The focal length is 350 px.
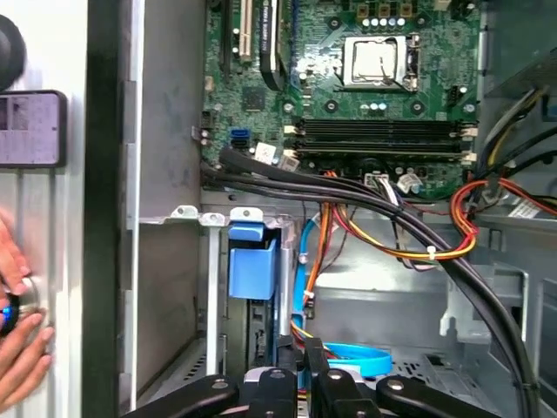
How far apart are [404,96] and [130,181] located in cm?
24.5

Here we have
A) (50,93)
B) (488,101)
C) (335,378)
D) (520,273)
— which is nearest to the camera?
(335,378)

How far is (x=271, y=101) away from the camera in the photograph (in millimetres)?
323

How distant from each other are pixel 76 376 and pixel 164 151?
0.946ft

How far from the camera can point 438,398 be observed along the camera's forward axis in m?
0.10

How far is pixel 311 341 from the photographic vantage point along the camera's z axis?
0.15 meters

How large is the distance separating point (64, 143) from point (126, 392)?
0.943ft

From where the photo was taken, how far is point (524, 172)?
30.5 cm

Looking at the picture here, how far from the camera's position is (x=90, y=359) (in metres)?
0.18

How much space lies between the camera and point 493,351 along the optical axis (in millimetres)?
261

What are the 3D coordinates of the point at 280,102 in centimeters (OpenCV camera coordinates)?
(0.2, -10.4, 32.2)

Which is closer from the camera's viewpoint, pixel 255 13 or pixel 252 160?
pixel 252 160

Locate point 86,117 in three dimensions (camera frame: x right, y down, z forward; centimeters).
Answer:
(-9.9, -4.9, 17.5)

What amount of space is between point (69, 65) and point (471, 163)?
1.363 ft

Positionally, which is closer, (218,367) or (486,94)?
(218,367)

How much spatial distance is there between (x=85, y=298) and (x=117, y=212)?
48 millimetres

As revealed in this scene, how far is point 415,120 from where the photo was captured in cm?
30.3

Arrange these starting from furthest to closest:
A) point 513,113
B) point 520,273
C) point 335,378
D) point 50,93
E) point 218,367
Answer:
1. point 50,93
2. point 513,113
3. point 520,273
4. point 218,367
5. point 335,378

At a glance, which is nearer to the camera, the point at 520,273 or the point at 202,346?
the point at 520,273

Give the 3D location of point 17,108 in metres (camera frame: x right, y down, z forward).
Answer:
(-0.278, -0.112, 0.362)

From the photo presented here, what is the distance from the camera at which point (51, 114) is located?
357 mm

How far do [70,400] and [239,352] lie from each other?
312 millimetres

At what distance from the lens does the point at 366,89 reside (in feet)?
1.01
